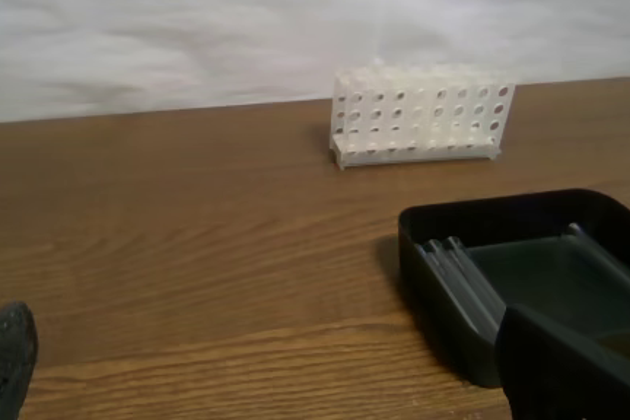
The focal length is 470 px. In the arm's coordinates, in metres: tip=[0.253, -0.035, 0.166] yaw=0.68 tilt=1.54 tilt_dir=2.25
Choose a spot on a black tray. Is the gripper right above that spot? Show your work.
Black tray: at (620, 283)
Going straight down, the gripper lands: below the picture
Gap right in the picture ≈ 0.257 m
Gap up in the picture ≈ 0.200 m
Picture right, in the arm's axes = (cos(yaw), sin(yaw)) = (cos(0.68), sin(0.68)) = (0.778, 0.629)
Picture up, in the arm's axes = (-sin(yaw), cos(yaw)) = (-0.629, 0.778)
Move = gap right · picture right + gap up · picture up = 0.257 · (0.778, 0.629) + 0.200 · (-0.629, 0.778) = (0.074, 0.317) m
New position = tip + move = (0.253, -0.035) + (0.074, 0.317) = (0.327, 0.282) m
Distance to move = √(0.074² + 0.317²) = 0.326 m
Lined up (within 0.02 m)? 0.326 ≥ 0.02, so no
